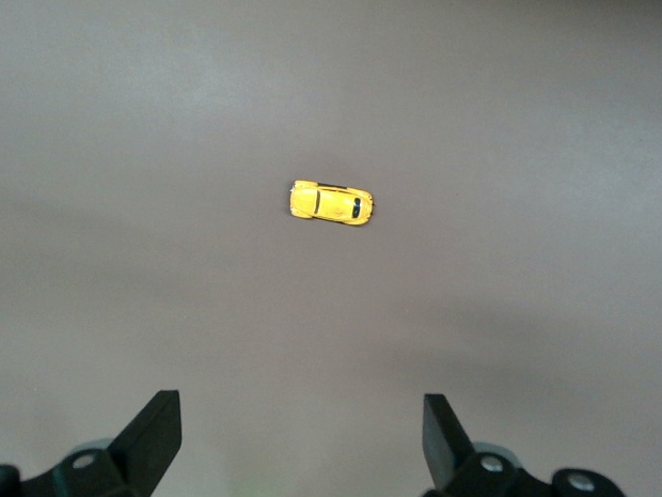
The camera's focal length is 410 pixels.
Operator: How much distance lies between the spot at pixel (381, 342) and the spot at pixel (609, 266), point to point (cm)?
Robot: approx. 32.0 centimeters
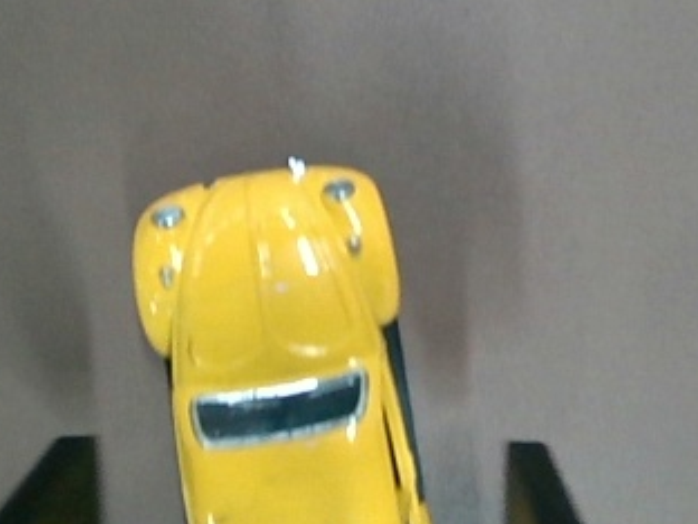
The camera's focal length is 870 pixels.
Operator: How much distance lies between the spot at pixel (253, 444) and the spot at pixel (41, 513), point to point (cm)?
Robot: approx. 3.4 centimeters
